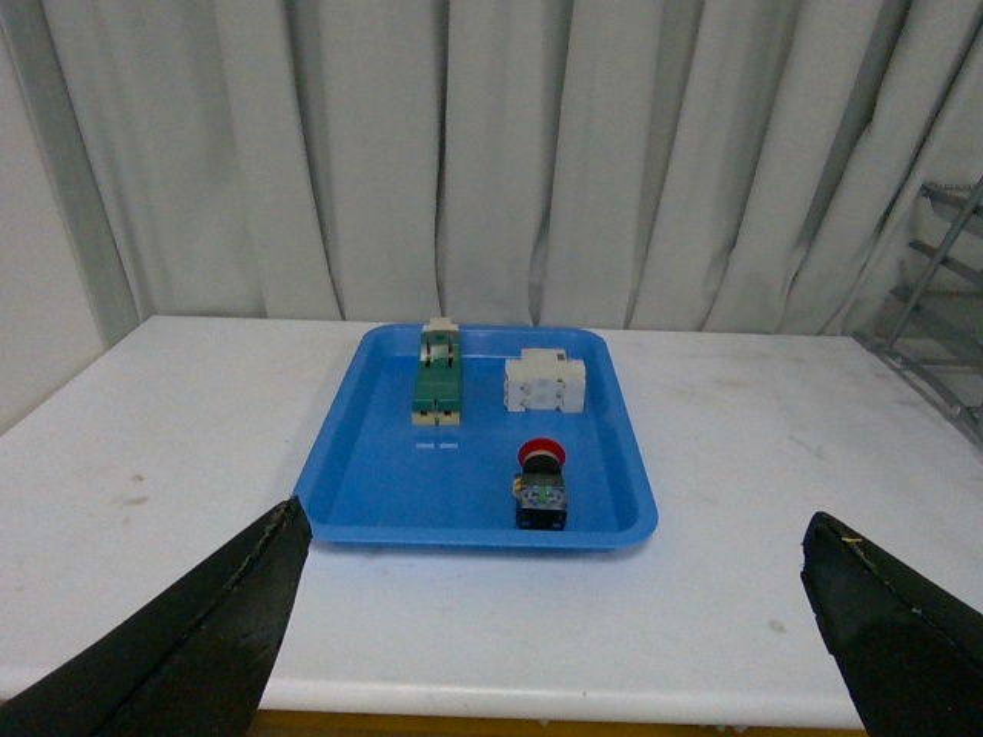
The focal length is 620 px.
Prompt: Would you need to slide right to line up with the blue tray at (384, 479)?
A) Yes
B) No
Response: B) No

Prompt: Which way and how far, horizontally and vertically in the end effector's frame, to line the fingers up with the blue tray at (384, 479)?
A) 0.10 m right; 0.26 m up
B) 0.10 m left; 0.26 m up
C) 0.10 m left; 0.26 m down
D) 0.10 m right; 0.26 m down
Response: C) 0.10 m left; 0.26 m down

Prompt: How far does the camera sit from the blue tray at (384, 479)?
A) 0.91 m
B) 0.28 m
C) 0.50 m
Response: C) 0.50 m

